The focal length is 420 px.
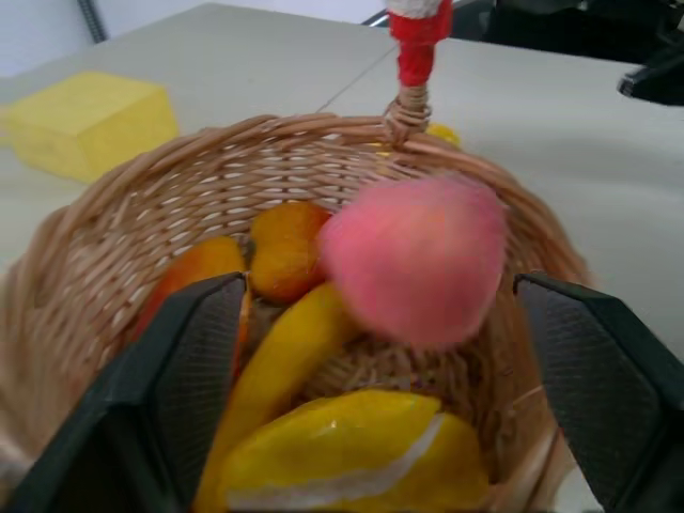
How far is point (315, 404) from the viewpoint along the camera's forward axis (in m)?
0.141

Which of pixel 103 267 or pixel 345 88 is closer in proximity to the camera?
pixel 103 267

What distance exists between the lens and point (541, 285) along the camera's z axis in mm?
94

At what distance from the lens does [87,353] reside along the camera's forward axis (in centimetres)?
16.8

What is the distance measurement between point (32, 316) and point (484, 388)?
0.594 feet

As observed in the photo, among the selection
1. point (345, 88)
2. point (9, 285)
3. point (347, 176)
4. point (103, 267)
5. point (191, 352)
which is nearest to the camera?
point (191, 352)

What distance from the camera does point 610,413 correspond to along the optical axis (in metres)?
0.067

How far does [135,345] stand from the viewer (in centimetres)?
6.6

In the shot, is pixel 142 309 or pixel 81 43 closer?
pixel 142 309

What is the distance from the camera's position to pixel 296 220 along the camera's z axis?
0.232 m

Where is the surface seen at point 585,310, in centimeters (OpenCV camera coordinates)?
(4.4, 0.9, 7.5)

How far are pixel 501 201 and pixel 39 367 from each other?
0.184 metres

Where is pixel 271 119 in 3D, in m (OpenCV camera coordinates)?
(-0.034, -0.068, 0.205)

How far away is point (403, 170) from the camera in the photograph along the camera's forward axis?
0.213 metres

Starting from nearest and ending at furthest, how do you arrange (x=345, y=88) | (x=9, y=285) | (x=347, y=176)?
1. (x=9, y=285)
2. (x=347, y=176)
3. (x=345, y=88)

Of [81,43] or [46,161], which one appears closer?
[46,161]

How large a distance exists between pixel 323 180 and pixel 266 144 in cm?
3.7

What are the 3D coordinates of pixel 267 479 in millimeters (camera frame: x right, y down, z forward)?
(-23, 67, 127)

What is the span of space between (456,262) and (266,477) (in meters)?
0.091

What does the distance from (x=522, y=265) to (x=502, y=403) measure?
57 mm

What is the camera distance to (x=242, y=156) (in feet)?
0.692

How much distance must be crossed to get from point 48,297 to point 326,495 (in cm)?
12.0

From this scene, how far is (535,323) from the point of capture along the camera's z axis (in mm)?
94
